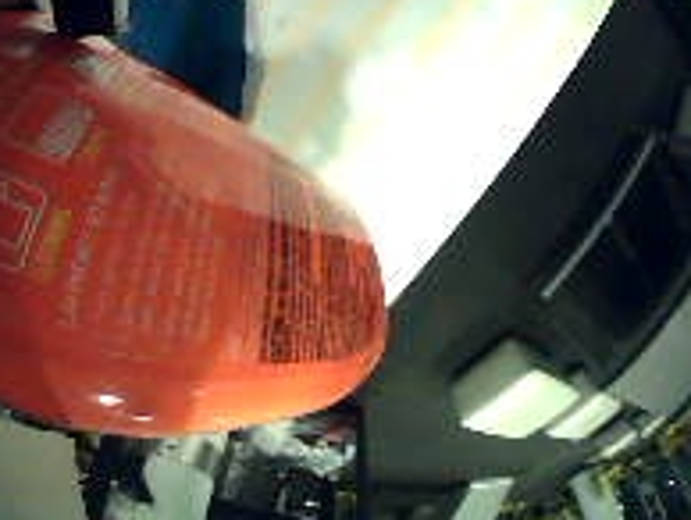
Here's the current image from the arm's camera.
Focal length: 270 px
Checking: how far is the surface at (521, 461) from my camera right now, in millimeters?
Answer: Roughly 1979 mm from the viewpoint.
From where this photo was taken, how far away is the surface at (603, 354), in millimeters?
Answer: I'd estimate 1302 mm.
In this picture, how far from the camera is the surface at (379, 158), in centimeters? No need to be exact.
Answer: I'd say 31 cm.
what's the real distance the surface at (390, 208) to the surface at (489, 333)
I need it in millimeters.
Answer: 1160 mm
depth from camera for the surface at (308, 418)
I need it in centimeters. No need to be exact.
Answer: Its depth is about 116 cm.
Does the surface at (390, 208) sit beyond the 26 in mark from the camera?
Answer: no
